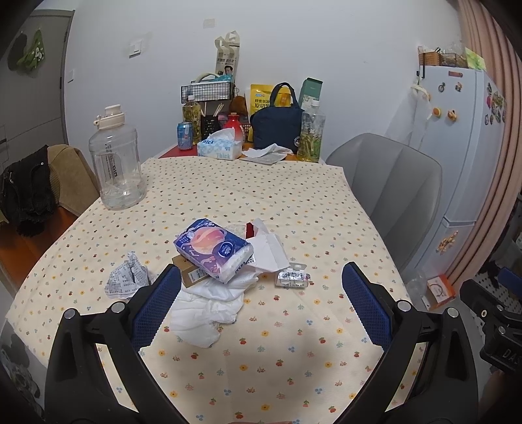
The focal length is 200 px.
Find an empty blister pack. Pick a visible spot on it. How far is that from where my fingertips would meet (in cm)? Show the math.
Where the fingertips would meet: pixel (260, 261), depth: about 13.1 cm
Empty blister pack: pixel (293, 278), depth: about 23.5 cm
Ahead = object depth - fingertip depth = 23.5 - 13.1 = 10.4 cm
Right of the fingertips: about 4.0 cm
Down from the fingertips: about 5.1 cm
Distance = sqrt(ahead^2 + right^2 + down^2) = sqrt(10.4^2 + 4.0^2 + 5.1^2) = 12.3 cm
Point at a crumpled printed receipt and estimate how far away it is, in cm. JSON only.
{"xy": [127, 277], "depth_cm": 18.3}
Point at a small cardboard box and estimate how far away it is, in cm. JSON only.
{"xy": [189, 272], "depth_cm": 20.5}
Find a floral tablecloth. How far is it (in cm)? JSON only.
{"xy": [294, 209], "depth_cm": 42.4}
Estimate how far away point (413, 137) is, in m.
0.949
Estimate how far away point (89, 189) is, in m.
0.466
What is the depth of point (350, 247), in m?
0.327
